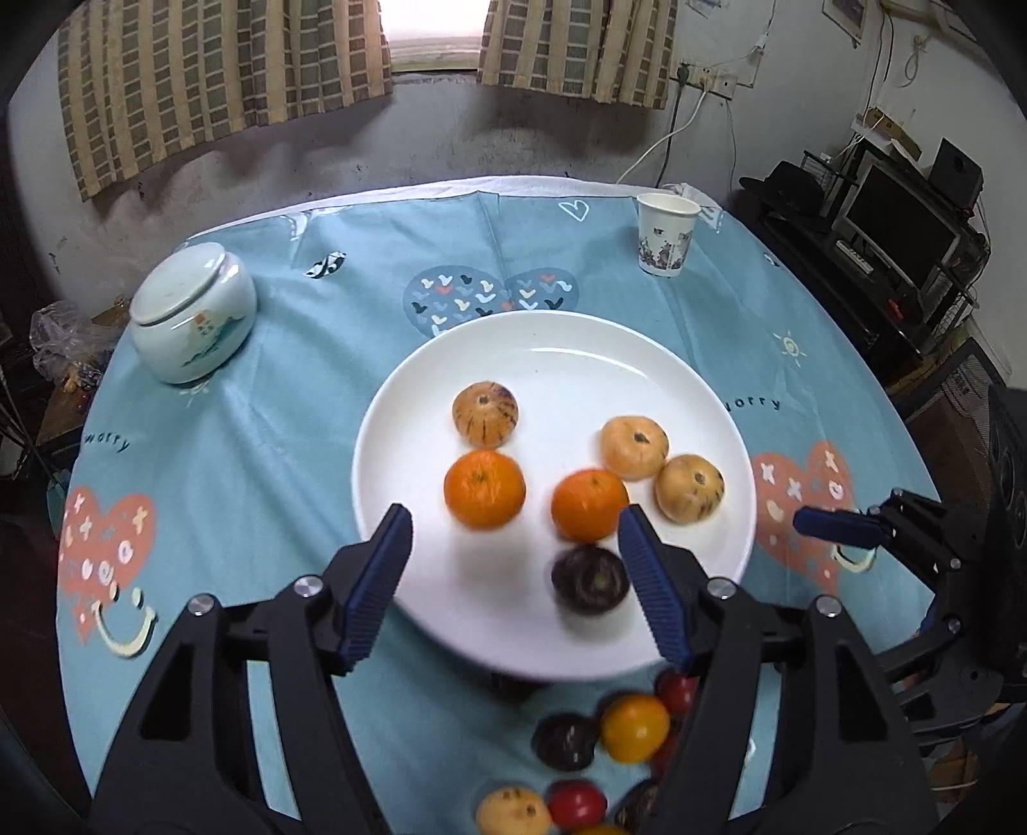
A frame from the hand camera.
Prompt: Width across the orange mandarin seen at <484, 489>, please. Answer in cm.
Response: 4.4 cm wide.

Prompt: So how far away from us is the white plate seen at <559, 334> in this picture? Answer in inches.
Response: That's 12.0 in.

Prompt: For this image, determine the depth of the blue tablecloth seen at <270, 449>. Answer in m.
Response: Somewhere near 0.240 m.

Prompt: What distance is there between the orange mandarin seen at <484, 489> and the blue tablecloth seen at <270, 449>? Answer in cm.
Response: Just about 16.1 cm.

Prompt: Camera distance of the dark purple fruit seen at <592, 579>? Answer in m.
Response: It's roughly 0.191 m from the lens.

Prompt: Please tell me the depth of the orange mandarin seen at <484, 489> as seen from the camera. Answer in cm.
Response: Depth: 20.4 cm.

